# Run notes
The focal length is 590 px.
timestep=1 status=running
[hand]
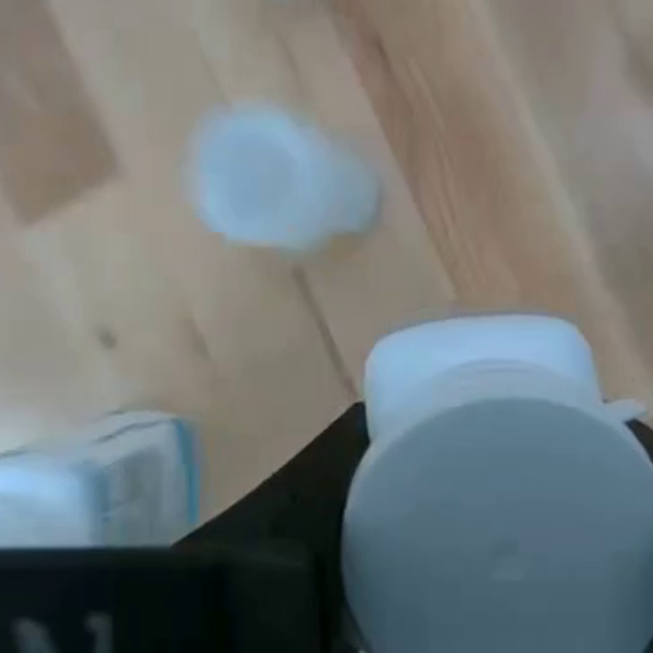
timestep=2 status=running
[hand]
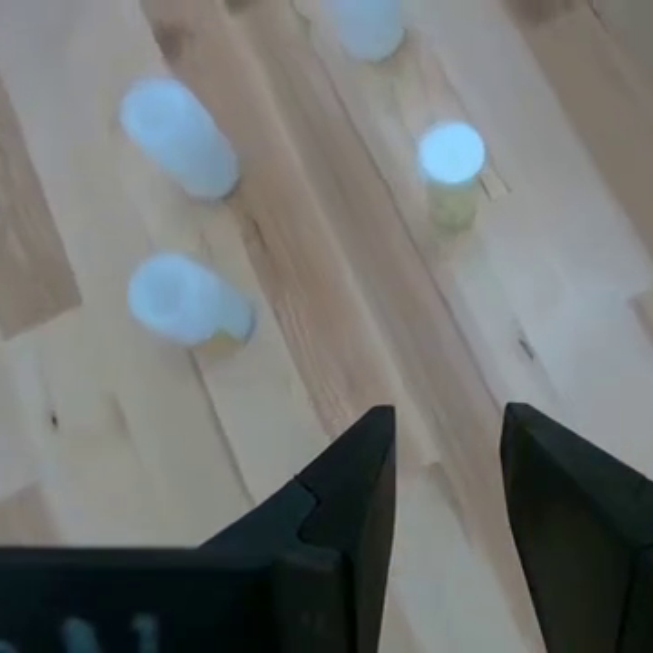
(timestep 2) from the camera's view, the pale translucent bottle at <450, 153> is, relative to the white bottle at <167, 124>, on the right.
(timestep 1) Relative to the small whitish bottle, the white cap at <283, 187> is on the right in the image.
